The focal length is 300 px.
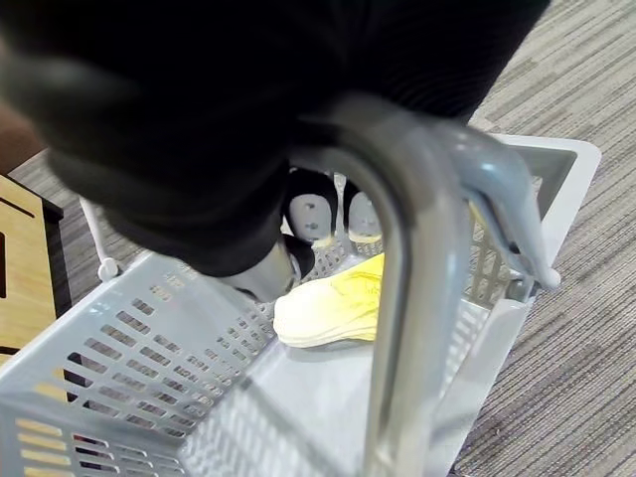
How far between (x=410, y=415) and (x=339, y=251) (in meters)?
0.31

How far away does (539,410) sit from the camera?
47.0 cm

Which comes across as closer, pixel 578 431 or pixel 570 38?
pixel 578 431

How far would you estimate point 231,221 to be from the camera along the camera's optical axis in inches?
2.87

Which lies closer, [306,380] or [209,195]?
[209,195]

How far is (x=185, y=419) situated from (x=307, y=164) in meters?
0.36

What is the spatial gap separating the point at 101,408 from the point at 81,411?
18mm

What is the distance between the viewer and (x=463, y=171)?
0.237 feet

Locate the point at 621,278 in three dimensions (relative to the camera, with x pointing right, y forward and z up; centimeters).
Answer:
(54.1, 51.2, -5.0)

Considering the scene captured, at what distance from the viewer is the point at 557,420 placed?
457mm

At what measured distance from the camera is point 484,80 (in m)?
0.06

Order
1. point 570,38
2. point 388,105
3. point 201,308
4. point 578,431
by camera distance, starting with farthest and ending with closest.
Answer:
point 570,38
point 578,431
point 201,308
point 388,105

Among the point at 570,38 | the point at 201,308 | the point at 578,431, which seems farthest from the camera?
the point at 570,38

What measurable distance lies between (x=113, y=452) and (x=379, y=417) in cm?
30.4

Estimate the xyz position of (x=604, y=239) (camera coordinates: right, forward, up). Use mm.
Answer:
(549, 552, 19)

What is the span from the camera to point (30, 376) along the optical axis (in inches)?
9.44

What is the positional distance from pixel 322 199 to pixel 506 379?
1.895 feet

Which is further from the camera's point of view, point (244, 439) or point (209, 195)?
point (244, 439)

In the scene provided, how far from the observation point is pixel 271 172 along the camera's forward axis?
6.9 cm

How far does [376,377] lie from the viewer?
7.5 centimetres

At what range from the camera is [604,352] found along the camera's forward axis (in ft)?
1.55

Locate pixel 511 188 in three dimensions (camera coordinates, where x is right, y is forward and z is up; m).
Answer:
(0.055, 0.082, 0.017)

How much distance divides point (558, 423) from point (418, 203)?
0.60m
